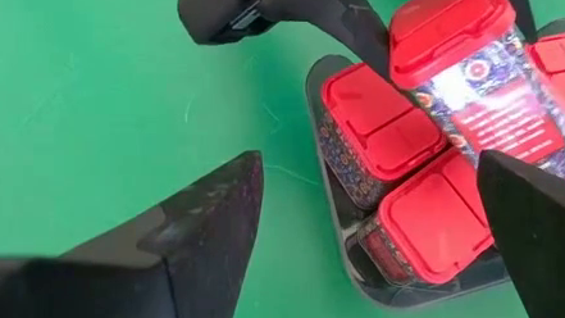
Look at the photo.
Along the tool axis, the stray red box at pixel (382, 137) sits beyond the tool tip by 10 cm.
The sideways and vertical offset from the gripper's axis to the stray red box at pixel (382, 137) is 1 cm right and 4 cm down.
